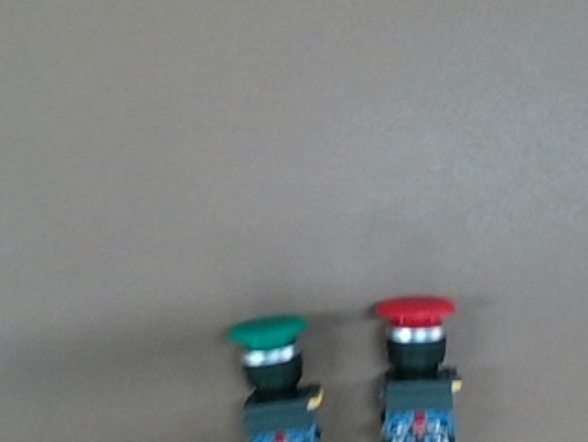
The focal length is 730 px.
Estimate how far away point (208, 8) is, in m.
0.35
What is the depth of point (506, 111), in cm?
36.0
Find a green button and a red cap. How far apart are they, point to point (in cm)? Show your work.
Green button: at (270, 332), depth ~ 34.7 cm
Red cap: at (403, 311), depth ~ 34.6 cm
Offset across the image ~ 6.4 cm
Depth offset = 34.7 - 34.6 = 0.1 cm
Total distance = sqrt(offset across the image**2 + depth offset**2) = sqrt(6.4**2 + 0.1**2) = 6.4 cm
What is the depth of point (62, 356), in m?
0.37
